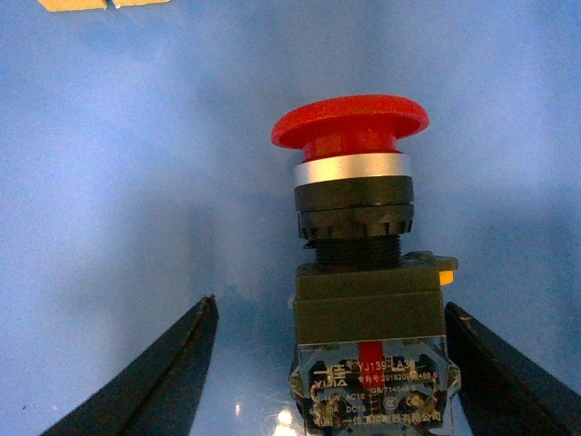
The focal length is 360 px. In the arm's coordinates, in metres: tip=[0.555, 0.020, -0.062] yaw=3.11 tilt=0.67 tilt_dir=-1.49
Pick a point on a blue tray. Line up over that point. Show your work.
Blue tray: at (128, 201)
Going straight down, the gripper lands at: (321, 299)
Error right in the picture ≈ -0.062 m
Error up in the picture ≈ 0.029 m
Picture right, in the arm's axes = (cos(yaw), sin(yaw)) = (cos(3.11), sin(3.11)) = (-1.000, 0.032)
Picture up, in the arm's axes = (-sin(yaw), cos(yaw)) = (-0.032, -1.000)
Move = error right · picture right + error up · picture up = -0.062 · (-1.000, 0.032) + 0.029 · (-0.032, -1.000) = (0.061, -0.031) m
New position = tip + move = (0.555, 0.020) + (0.061, -0.031) = (0.616, -0.011) m
Distance to move = √(0.061² + (-0.031)²) = 0.068 m
Already lined up (within 0.02 m)? 0.068 ≥ 0.02, so no
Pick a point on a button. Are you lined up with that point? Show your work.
Button: at (353, 136)
Going straight down, the gripper lands at: (321, 299)
Error right in the picture ≈ 0.007 m
Error up in the picture ≈ 0.037 m
Picture right, in the arm's axes = (cos(yaw), sin(yaw)) = (cos(3.11), sin(3.11)) = (-1.000, 0.032)
Picture up, in the arm's axes = (-sin(yaw), cos(yaw)) = (-0.032, -1.000)
Move = error right · picture right + error up · picture up = 0.007 · (-1.000, 0.032) + 0.037 · (-0.032, -1.000) = (-0.008, -0.037) m
New position = tip + move = (0.555, 0.020) + (-0.008, -0.037) = (0.547, -0.017) m
Distance to move = √((-0.008)² + (-0.037)²) = 0.038 m
Lined up (within 0.02 m)? 0.038 ≥ 0.02, so no
